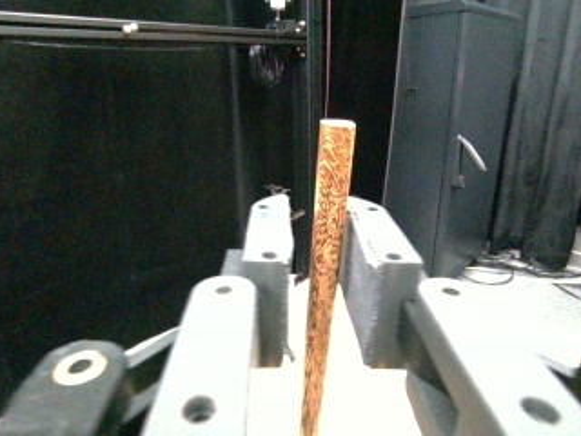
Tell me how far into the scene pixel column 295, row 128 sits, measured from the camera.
The depth is 145.6 cm.
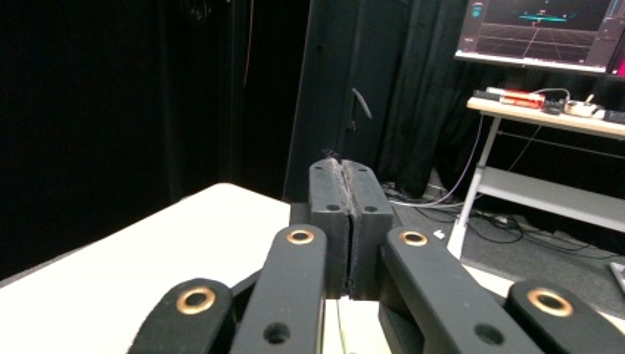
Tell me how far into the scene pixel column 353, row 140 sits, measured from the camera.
The depth is 162.1 cm.
